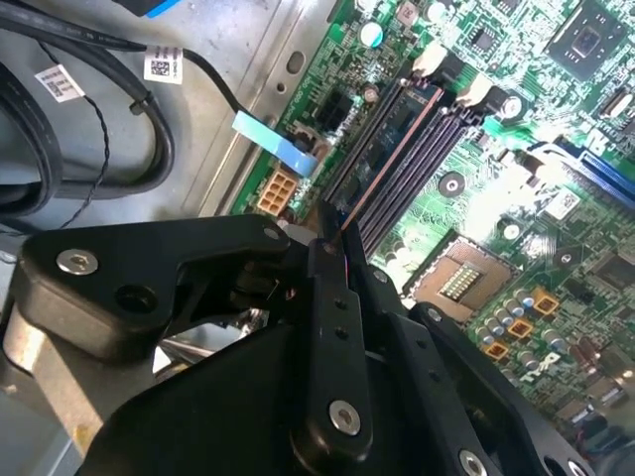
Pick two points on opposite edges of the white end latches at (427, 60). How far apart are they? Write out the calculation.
True size ~ 1.1 cm
Edge pixels: (418, 73), (440, 46)
Size in pixels = sqrt((440 - 418)**2 + (73 - 46)**2) = 35 px
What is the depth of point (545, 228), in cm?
18.8
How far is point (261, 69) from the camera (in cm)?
16.6
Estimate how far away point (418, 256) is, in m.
0.194
